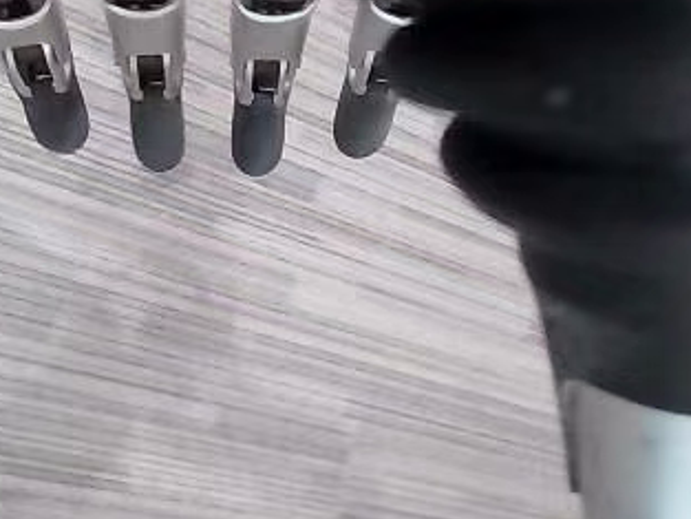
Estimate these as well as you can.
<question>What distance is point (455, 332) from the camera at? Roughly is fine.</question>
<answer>That's 78 centimetres.</answer>
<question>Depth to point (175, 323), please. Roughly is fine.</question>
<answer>Point (175, 323) sits about 61 centimetres away.</answer>
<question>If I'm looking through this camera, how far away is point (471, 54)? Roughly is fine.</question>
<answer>I'd estimate 7 centimetres.</answer>
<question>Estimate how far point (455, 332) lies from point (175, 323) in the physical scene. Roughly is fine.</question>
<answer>It's about 33 centimetres.</answer>
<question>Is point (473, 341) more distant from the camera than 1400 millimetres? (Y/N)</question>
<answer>N</answer>
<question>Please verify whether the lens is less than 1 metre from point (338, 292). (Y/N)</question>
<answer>Y</answer>
